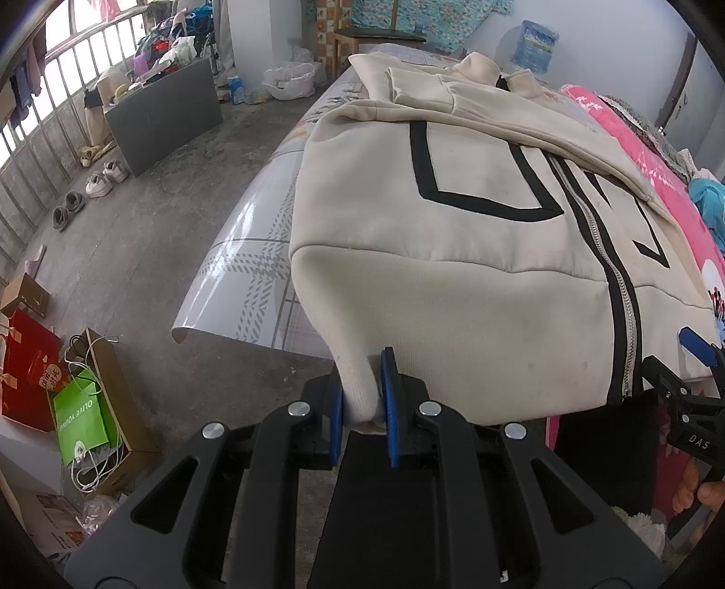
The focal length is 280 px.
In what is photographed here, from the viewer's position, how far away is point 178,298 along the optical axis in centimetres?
66.3

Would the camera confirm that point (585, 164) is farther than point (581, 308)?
Yes

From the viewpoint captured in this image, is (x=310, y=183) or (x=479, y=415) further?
(x=310, y=183)

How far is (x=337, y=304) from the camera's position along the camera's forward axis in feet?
0.40

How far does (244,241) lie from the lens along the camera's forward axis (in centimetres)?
15.7

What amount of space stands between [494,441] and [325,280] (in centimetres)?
9.7

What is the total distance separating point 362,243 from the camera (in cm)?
14.3

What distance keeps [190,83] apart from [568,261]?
4.895 feet

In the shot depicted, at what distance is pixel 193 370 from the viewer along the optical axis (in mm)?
572

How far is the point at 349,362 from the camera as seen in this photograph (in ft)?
0.34

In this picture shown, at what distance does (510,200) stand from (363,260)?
0.14 meters

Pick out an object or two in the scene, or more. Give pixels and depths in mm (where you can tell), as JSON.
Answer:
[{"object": "cream zip-up jacket", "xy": [476, 253], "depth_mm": 150}, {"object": "green bag", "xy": [82, 417]}, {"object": "glossy patterned sheet", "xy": [253, 272], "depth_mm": 145}, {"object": "grey cabinet", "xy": [167, 118], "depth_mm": 868}]

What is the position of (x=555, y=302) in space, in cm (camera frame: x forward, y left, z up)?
(13.9, -11.5, -0.8)

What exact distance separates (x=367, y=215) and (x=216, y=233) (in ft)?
2.59

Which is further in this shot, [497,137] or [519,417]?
[497,137]

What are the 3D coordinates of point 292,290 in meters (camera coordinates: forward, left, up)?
(0.140, 0.037, -0.001)

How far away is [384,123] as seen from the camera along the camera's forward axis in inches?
9.02

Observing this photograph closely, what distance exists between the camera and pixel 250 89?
50.26 inches
